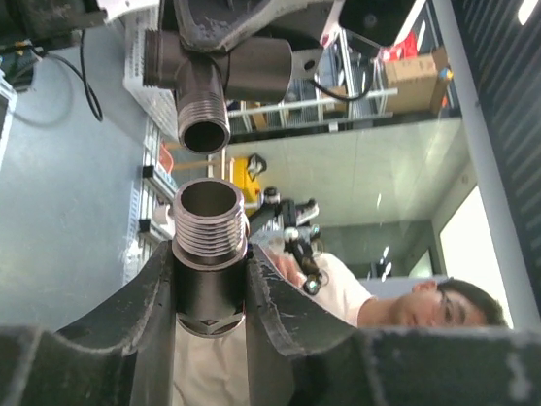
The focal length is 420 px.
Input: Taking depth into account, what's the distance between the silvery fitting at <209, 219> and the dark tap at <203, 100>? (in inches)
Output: 2.5
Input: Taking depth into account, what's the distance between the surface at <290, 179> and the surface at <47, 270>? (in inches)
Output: 174.0
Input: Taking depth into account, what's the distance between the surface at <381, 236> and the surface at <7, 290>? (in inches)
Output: 197.5
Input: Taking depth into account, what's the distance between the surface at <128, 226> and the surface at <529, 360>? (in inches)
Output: 31.4
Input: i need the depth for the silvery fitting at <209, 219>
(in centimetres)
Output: 11.3
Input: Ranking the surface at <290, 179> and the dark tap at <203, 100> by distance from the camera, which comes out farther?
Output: surface at <290, 179>
